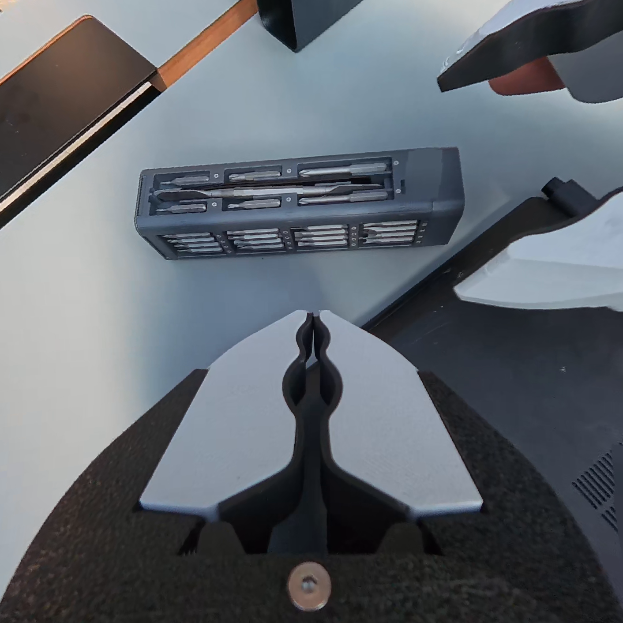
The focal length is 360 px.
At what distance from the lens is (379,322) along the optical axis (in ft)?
0.636

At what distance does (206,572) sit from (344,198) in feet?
0.557

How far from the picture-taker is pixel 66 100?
283 mm

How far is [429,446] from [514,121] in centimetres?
24.1

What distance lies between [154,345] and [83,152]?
169 millimetres

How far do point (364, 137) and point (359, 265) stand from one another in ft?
0.298

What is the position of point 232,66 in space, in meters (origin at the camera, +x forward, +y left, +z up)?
(0.276, 0.056, 0.175)

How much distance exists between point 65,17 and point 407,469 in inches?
16.69

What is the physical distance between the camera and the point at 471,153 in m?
0.230

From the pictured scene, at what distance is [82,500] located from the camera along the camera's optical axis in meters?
0.061

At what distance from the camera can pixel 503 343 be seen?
177mm

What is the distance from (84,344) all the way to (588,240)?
0.245 meters

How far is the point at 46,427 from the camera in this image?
20.2cm

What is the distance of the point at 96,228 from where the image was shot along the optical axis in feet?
0.798

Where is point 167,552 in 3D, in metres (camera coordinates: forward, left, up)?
(0.053, 0.023, -0.038)

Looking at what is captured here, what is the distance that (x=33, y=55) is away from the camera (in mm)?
304

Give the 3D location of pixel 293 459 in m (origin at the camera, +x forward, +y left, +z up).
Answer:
(0.069, 0.003, -0.030)

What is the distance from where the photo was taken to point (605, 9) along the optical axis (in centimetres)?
10.3
